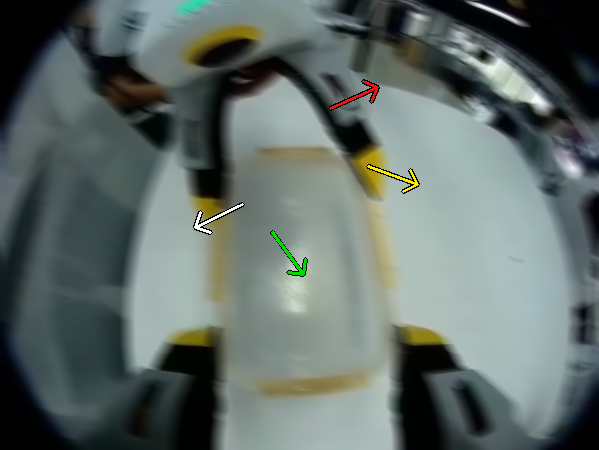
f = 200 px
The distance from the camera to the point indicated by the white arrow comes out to 8.3 inches.
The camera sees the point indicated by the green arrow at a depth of 6.7 inches.
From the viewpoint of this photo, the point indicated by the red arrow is 16.3 inches away.
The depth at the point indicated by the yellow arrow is 10.2 inches.
